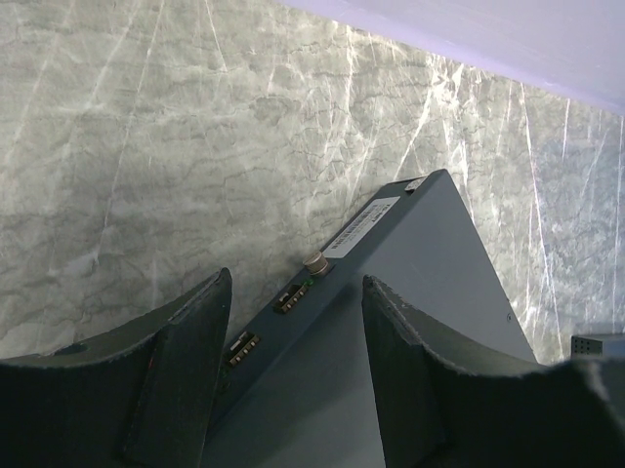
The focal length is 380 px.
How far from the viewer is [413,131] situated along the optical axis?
0.243 m

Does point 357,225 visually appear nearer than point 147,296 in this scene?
No

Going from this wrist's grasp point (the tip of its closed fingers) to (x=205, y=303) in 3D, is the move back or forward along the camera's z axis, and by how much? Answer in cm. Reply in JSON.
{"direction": "back", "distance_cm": 3.4}

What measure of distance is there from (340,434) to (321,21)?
200 millimetres

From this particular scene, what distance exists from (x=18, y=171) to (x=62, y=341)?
0.201 ft

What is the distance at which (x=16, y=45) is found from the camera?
0.129 metres

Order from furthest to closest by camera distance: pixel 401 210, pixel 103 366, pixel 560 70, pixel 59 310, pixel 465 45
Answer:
pixel 560 70 → pixel 465 45 → pixel 401 210 → pixel 59 310 → pixel 103 366

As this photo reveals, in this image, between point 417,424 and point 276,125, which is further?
point 276,125

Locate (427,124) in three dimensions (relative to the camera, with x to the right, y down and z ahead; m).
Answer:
(0.076, -0.074, 0.250)

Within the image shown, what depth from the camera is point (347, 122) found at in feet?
0.694

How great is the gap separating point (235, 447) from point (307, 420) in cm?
2.8

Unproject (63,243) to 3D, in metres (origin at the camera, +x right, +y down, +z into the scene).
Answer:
(-0.088, 0.002, 0.135)

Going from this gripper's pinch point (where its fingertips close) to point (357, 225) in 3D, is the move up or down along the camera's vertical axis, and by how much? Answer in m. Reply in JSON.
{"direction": "up", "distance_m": 0.023}

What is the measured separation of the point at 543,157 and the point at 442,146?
0.146 metres

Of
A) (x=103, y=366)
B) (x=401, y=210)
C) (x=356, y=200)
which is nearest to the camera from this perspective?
(x=103, y=366)

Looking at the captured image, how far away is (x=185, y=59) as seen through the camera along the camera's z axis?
0.529 ft

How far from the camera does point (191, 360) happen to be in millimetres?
103

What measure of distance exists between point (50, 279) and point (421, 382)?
129 mm

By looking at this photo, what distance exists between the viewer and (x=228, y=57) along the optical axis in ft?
0.566

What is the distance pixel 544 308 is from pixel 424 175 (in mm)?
191

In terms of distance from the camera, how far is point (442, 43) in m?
0.259

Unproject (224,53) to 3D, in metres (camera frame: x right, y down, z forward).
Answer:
(-0.039, -0.083, 0.171)

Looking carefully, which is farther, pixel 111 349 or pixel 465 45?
pixel 465 45

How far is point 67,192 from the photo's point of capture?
0.137 metres

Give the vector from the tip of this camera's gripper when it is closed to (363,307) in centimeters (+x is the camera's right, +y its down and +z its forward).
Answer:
(2.7, 1.0, 0.1)

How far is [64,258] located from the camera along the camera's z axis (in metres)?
0.136

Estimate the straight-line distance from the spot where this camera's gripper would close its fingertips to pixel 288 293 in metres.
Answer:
0.023
